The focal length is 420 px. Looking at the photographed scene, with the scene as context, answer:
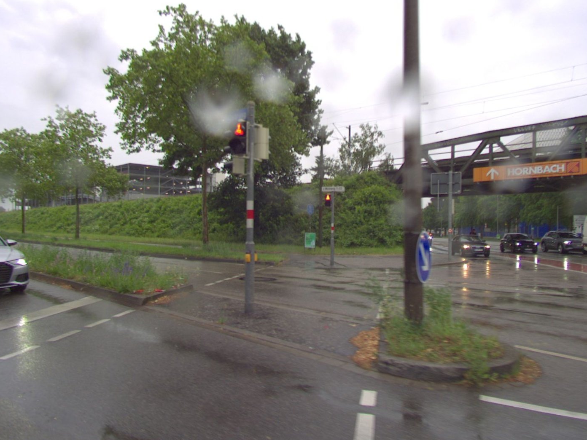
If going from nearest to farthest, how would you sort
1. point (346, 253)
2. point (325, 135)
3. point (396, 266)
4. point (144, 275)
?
point (144, 275), point (396, 266), point (346, 253), point (325, 135)

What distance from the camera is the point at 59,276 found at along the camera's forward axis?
10733 mm

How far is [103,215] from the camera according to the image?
67346mm

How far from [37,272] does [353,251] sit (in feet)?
57.8

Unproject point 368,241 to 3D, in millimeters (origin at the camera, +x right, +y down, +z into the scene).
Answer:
(5102, 1449, 28615)

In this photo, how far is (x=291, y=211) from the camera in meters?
34.1

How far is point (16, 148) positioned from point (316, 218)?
32082mm

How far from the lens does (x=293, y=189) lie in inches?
1701

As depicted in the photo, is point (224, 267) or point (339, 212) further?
point (339, 212)

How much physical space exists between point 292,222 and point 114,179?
613 inches

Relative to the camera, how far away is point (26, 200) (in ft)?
144

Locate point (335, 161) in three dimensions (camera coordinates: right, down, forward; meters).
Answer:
(7.71, -10.51, 77.76)

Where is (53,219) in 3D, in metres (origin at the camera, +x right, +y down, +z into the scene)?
(-45.28, -0.01, 79.43)

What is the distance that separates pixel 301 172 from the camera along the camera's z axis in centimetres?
3532

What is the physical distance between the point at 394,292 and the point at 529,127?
82.7ft

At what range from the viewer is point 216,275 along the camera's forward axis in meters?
13.9

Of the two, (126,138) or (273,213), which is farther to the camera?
(273,213)

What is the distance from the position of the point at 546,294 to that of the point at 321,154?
779 inches

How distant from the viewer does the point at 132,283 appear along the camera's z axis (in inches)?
352

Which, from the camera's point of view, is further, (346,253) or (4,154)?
(4,154)

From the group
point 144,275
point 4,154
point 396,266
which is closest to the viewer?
point 144,275

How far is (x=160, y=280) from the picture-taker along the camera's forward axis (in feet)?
31.3

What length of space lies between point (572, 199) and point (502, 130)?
29664 millimetres
